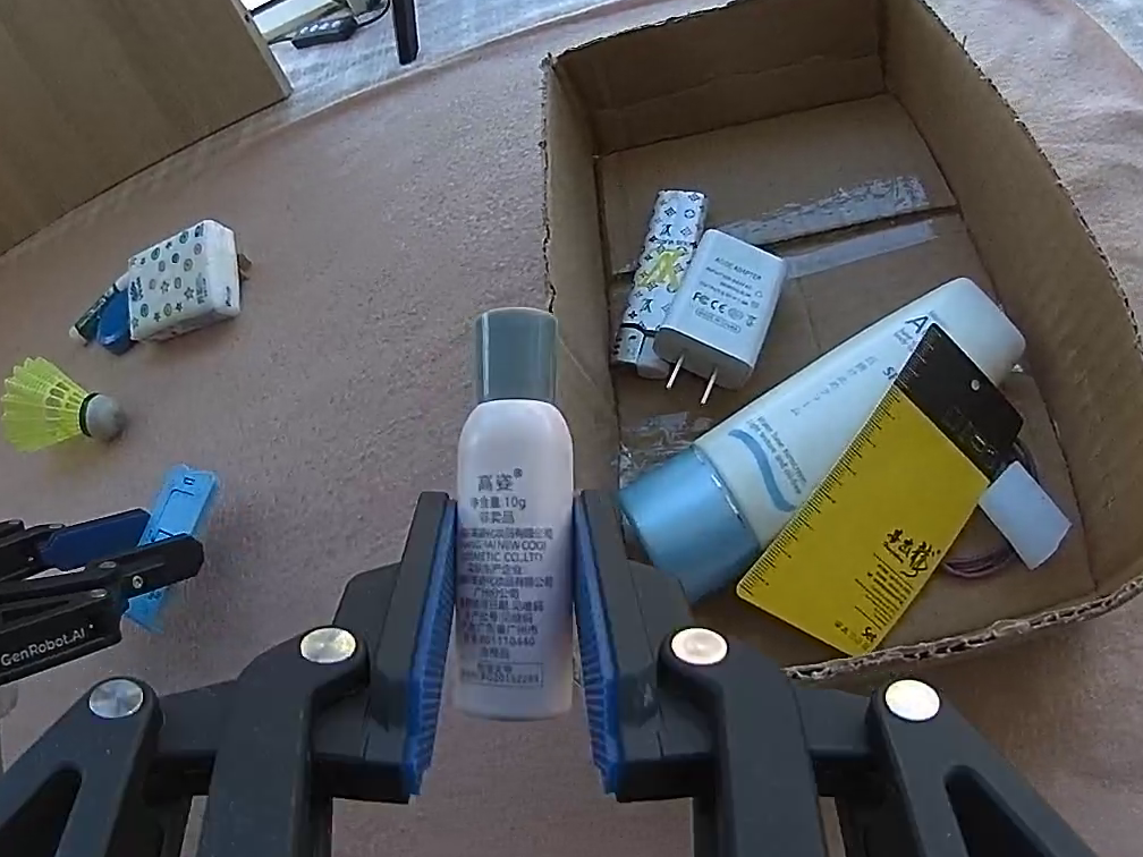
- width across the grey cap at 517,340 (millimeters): 15
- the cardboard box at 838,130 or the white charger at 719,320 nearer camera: white charger
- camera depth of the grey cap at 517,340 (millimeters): 128
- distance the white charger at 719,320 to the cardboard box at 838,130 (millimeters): 130
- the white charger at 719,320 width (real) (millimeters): 34
